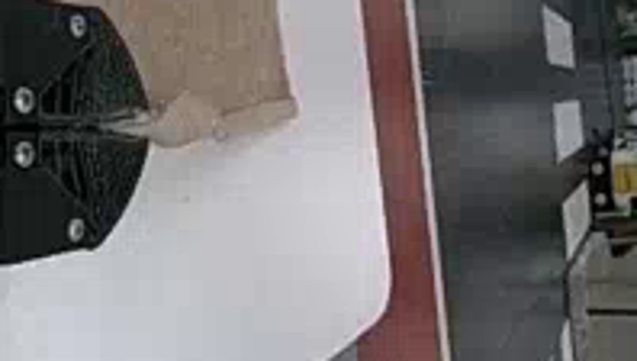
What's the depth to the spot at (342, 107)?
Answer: Around 56.8 centimetres.
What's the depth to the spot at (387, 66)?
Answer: Around 289.9 centimetres.
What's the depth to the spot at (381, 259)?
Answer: Around 61.7 centimetres.
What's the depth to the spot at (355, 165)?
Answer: Around 58.1 centimetres.
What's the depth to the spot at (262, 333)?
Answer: Around 45.0 centimetres.
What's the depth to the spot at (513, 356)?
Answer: Around 436.4 centimetres.
